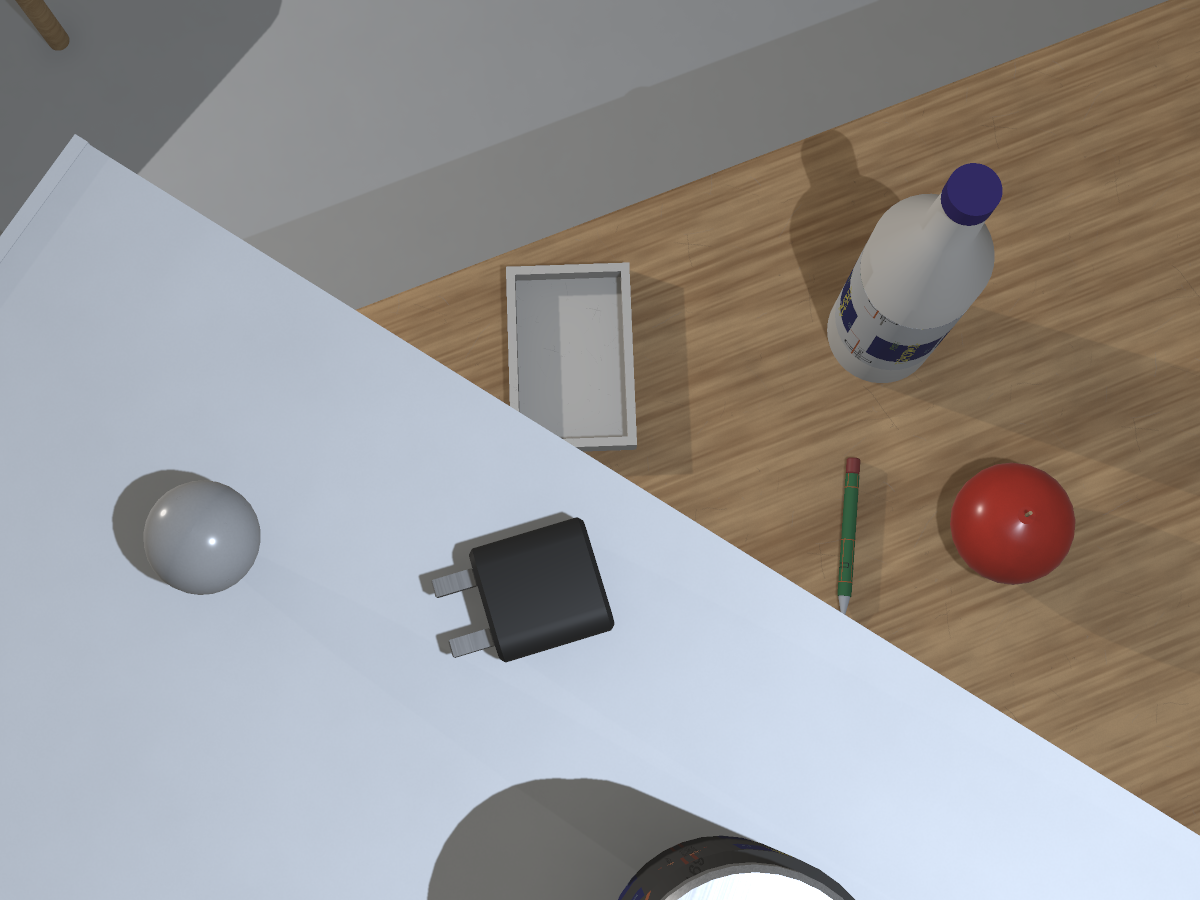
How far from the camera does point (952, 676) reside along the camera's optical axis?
1161mm

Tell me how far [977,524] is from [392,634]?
1.994ft

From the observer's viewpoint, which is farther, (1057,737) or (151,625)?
(1057,737)

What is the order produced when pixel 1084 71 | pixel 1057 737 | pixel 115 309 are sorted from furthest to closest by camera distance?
pixel 1084 71 > pixel 1057 737 > pixel 115 309

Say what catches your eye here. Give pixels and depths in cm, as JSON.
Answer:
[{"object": "bottle", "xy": [916, 277], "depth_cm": 99.5}, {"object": "pen", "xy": [848, 532], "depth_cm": 117.0}]

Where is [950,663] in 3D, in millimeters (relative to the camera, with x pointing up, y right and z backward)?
(-147, 242, -1163)

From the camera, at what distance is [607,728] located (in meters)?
0.596

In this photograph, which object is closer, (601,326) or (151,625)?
(151,625)

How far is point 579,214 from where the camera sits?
2157 mm

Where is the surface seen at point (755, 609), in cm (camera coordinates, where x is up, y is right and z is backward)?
(-5.7, 5.6, -60.4)

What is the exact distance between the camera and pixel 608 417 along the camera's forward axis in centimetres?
119.1

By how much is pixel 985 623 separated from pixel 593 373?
32.4 centimetres

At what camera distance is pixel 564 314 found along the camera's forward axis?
1204mm

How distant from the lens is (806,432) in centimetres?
119.3

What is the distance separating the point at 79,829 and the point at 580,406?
2.124ft

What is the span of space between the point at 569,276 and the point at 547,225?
0.966 m

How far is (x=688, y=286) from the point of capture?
1.212 m

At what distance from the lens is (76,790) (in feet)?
1.938
